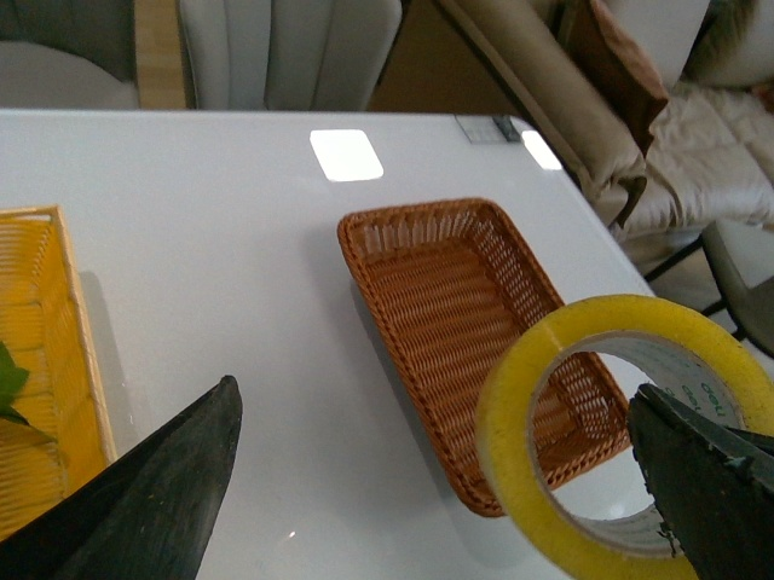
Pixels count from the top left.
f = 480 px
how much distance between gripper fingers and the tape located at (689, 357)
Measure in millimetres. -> My estimate: 128 mm.
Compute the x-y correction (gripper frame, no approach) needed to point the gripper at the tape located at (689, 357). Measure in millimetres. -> The sideways and vertical offset from the gripper's axis to the tape located at (689, 357) is 104 mm to the right and 39 mm down.
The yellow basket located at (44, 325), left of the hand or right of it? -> I'd say left.
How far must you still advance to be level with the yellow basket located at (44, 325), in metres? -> 0.270 m ahead.
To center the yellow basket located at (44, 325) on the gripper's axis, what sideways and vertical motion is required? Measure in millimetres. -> Move the gripper 306 mm to the left and 161 mm down.
